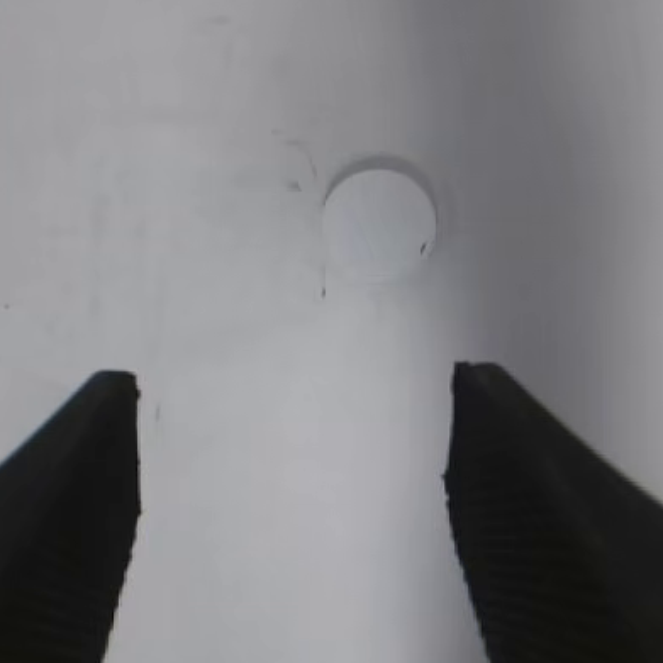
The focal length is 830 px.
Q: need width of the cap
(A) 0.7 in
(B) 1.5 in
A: B
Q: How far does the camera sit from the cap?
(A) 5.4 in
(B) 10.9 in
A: B
